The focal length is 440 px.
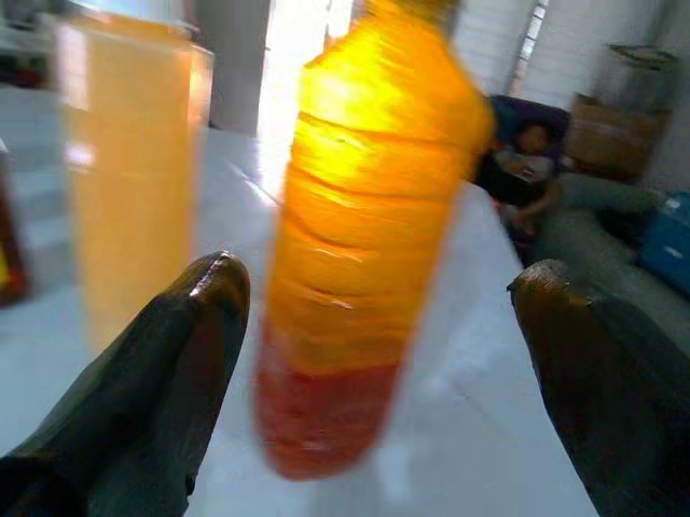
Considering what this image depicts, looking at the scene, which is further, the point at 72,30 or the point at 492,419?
the point at 492,419

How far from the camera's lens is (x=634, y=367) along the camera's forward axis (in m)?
0.06

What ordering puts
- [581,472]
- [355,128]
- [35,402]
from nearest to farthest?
[581,472], [355,128], [35,402]

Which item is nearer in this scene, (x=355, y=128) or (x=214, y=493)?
(x=355, y=128)

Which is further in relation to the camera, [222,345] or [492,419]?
[492,419]

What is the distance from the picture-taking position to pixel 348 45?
117mm

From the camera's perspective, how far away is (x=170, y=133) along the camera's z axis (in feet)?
0.52

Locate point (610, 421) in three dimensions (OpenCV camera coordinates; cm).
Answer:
(4.2, 2.6, 6.8)

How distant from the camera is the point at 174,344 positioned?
0.06 metres

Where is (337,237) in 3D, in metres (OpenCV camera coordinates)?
(-0.002, -0.005, 0.123)

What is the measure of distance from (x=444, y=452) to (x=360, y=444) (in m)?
0.05

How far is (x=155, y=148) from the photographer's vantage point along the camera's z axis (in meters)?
0.16

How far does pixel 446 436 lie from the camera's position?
0.21 metres

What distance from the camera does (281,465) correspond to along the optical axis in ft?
0.57

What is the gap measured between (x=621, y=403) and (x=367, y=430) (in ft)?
0.40

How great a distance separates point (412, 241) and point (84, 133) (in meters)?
0.13

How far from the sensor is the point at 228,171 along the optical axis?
50.5 cm

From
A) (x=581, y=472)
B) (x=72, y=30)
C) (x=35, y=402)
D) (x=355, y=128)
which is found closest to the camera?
(x=581, y=472)

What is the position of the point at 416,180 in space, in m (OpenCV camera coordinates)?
(0.019, -0.020, 0.118)

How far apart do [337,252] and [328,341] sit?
3.3 centimetres

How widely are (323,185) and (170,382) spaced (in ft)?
0.23

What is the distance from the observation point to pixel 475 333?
0.982ft
